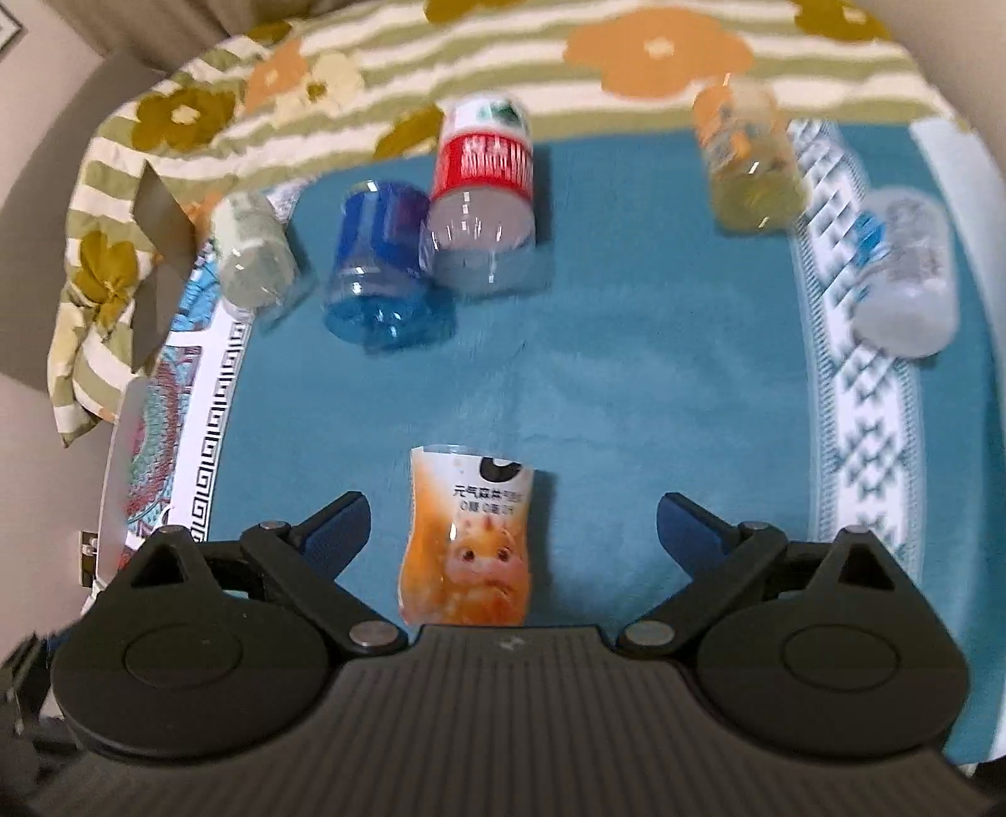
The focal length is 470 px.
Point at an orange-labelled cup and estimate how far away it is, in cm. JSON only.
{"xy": [469, 541], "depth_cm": 17.9}
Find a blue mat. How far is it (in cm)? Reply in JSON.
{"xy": [629, 378], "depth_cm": 23.7}
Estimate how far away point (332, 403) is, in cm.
28.8
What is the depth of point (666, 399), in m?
0.228
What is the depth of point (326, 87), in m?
0.788
